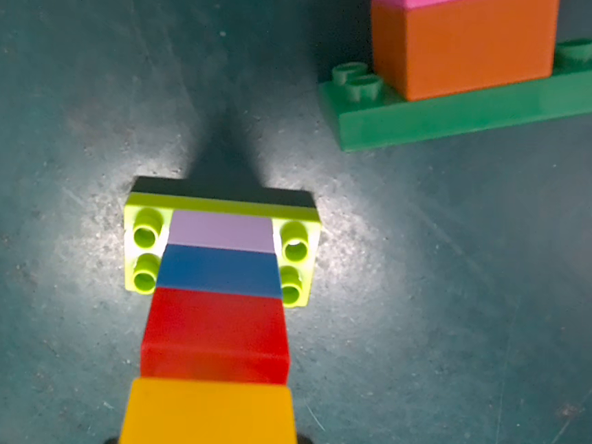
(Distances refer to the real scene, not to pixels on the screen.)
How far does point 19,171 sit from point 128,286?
0.172 ft

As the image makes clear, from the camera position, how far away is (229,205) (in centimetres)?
14.9

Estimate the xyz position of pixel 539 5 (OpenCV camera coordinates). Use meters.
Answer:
(0.050, -0.044, 0.112)

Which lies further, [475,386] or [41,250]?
[475,386]

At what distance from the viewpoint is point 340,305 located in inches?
7.10

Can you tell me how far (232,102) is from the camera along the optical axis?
5.57 inches

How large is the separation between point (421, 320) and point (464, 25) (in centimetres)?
10.7

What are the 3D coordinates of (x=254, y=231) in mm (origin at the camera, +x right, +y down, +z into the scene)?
(-13, 3, 140)

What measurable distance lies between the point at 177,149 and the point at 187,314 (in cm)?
6.1

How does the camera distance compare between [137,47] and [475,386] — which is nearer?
[137,47]

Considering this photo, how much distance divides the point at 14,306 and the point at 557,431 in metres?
0.226

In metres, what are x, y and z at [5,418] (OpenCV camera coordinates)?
(-0.129, 0.083, 0.186)

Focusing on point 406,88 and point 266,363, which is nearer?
point 266,363

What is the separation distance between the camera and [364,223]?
0.167 meters

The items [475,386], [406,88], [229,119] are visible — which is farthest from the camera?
[475,386]

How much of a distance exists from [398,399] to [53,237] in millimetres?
150

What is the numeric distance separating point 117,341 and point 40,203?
2.42 inches

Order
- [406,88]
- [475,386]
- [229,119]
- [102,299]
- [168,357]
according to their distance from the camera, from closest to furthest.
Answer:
[168,357], [406,88], [229,119], [102,299], [475,386]

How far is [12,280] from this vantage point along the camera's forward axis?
0.517 feet

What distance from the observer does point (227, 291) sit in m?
0.113

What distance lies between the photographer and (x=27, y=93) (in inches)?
5.12

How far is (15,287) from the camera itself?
0.522 ft

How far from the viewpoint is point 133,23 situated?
12.7cm
